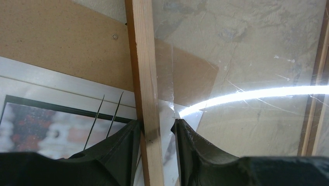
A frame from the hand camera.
How far would I have to move to get from the brown backing board at (69, 46) to the spot at (224, 154) in a straight line (cm)? Reply in plain English.
Answer: Roughly 12.4 cm.
How far would I have to move to get from the spot at (14, 91) to the spot at (244, 29) in a straight line (cm)? Reply in plain English.
Answer: Roughly 22.6 cm.
How far would I have to move to get from the spot at (225, 100) to the spot at (133, 78) in a straight line (cm)? Reply in plain English.
Answer: Roughly 12.2 cm.
How far would I have to move to get from the spot at (167, 19) to the spot at (98, 76) in a straight line (cm)? Reply in plain English.
Answer: Roughly 8.0 cm.
